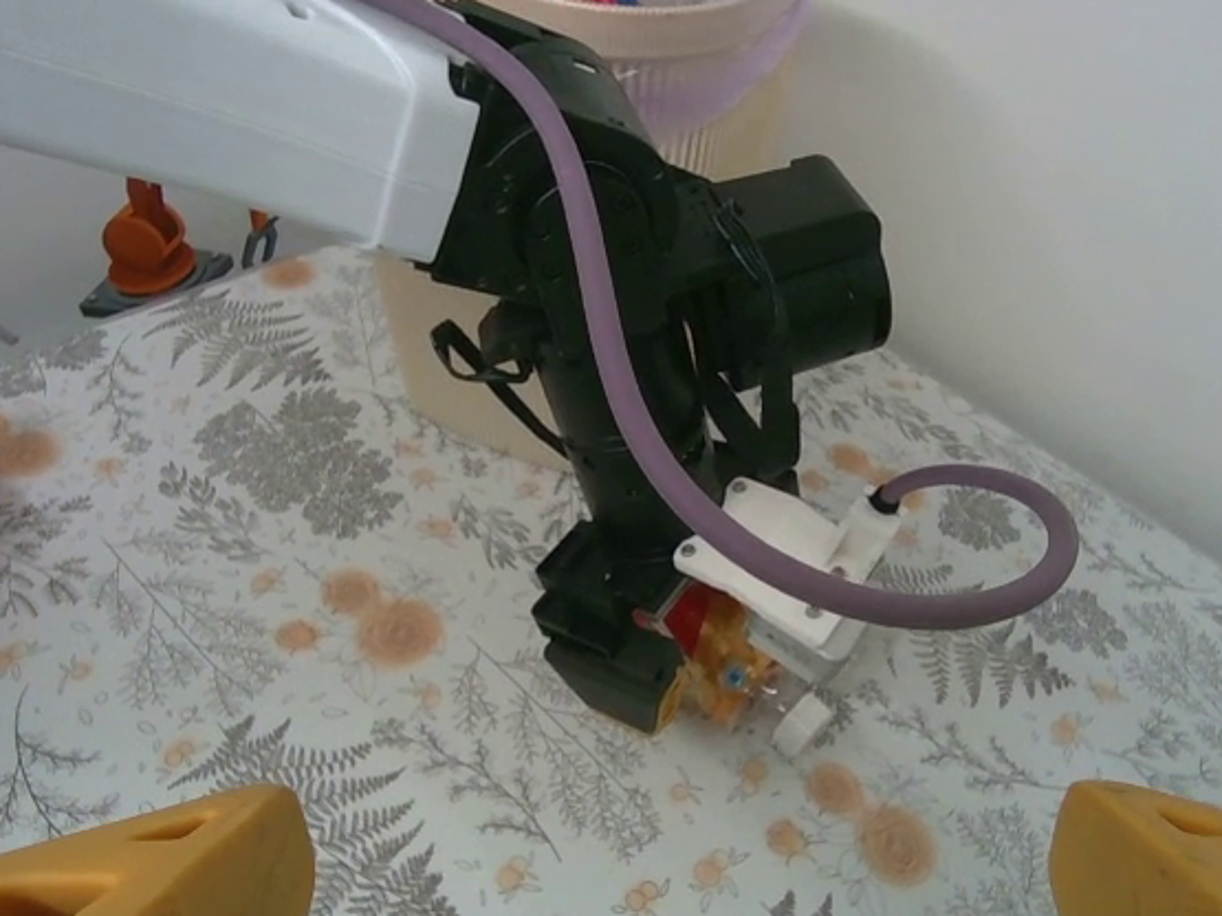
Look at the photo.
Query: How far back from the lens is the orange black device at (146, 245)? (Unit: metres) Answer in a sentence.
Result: The depth of the orange black device at (146, 245) is 0.700 m.
